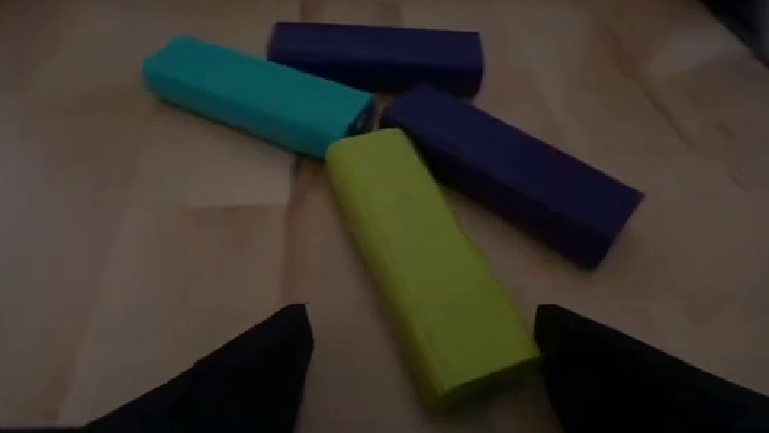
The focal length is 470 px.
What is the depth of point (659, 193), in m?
0.142
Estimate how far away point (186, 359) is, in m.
0.104
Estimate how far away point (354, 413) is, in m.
0.099
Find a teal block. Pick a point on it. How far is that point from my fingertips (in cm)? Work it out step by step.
Where the fingertips would meet: pixel (420, 326), depth ≈ 11.0 cm
Teal block: pixel (258, 96), depth ≈ 14.2 cm
Forward = object depth - fingertip depth = 14.2 - 11.0 = 3.2 cm
Right of the fingertips ≈ -4.6 cm
Down from the fingertips ≈ -6.4 cm
Distance = √(forward² + right² + down²) = √(3.2² + (-4.6)² + (-6.4)²) = 8.5 cm
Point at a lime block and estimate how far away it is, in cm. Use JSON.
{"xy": [427, 269], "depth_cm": 10.4}
